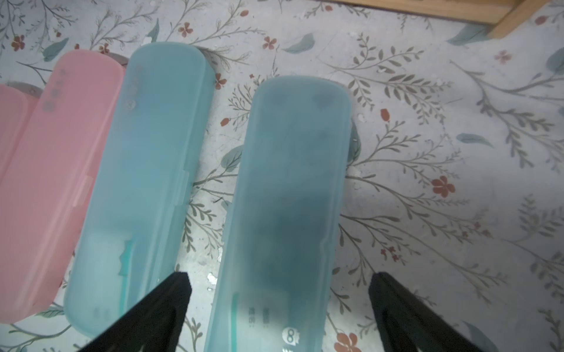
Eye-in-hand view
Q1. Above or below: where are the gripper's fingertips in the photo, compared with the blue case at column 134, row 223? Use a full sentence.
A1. The gripper's fingertips appear below the blue case at column 134, row 223 in the photo.

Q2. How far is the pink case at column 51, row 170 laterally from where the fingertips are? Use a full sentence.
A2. The off-center distance of the pink case at column 51, row 170 from the gripper centerline is 194 mm to the left.

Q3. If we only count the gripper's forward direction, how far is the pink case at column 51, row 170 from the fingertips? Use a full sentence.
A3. The fingertips would draw even with the pink case at column 51, row 170 after a forward move of 86 mm.

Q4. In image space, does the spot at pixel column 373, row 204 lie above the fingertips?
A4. Yes.

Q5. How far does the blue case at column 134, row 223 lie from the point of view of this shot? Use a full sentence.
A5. From where the picture was taken, the blue case at column 134, row 223 is about 150 mm away.

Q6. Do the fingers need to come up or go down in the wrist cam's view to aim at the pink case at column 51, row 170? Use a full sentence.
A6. To line up on the pink case at column 51, row 170, the camera view shows the gripper should go up.

